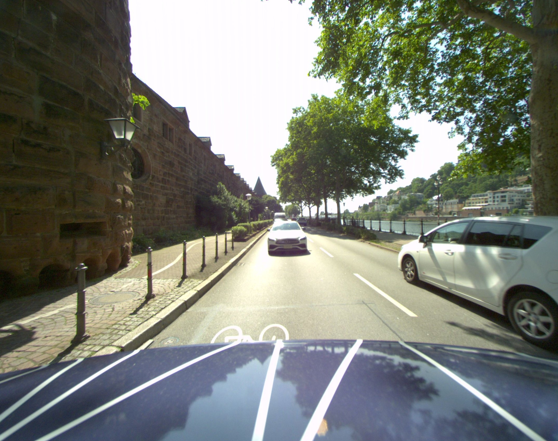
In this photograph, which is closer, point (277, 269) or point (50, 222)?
point (50, 222)

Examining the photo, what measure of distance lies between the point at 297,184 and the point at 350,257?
47.8 metres

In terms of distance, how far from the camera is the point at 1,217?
396 cm

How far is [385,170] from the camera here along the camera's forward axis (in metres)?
30.8

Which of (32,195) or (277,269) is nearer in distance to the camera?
(32,195)

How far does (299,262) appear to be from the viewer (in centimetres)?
945

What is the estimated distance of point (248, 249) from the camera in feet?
40.9

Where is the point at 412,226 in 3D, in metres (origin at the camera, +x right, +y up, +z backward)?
(10.33, -0.48, -18.33)

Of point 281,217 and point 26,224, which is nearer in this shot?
point 26,224

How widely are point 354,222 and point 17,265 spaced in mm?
38459

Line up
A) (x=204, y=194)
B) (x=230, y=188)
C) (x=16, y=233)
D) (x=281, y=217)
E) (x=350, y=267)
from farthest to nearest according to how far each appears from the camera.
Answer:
(x=281, y=217), (x=230, y=188), (x=204, y=194), (x=350, y=267), (x=16, y=233)

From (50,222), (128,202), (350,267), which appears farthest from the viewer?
(350,267)

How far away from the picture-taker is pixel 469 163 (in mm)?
11129

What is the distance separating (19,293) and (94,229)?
178 cm

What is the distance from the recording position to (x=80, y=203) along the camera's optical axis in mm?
5092

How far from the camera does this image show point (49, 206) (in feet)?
14.9

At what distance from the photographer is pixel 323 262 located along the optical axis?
9.24 m

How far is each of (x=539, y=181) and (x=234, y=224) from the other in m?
28.9

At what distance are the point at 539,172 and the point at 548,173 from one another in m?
0.18

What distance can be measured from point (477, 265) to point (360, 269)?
453cm

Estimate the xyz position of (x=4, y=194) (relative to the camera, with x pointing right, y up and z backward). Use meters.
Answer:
(-4.58, 0.43, -3.98)

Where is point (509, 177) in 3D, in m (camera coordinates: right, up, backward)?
(9.49, 1.77, -9.72)

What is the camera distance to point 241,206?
111ft
